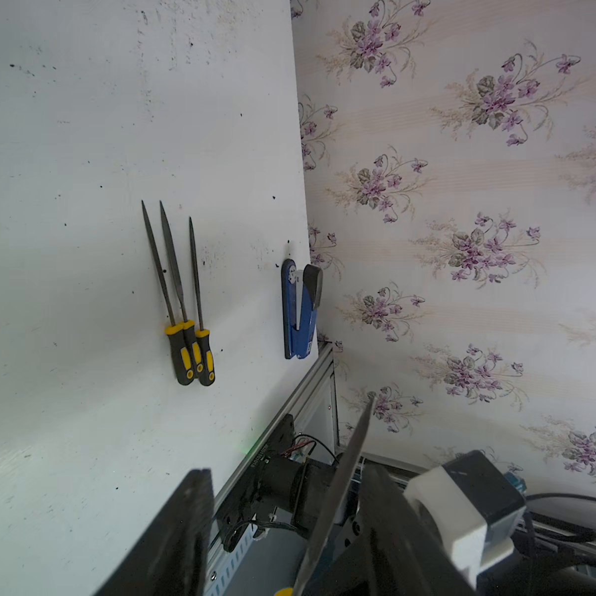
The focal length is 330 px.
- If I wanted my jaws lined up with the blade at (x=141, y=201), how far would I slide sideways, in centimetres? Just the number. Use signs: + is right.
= -13.4
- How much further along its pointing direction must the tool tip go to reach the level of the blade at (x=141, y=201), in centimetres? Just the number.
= 24.4
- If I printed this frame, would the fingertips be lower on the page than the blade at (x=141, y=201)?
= yes
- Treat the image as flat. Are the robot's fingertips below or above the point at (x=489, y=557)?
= above
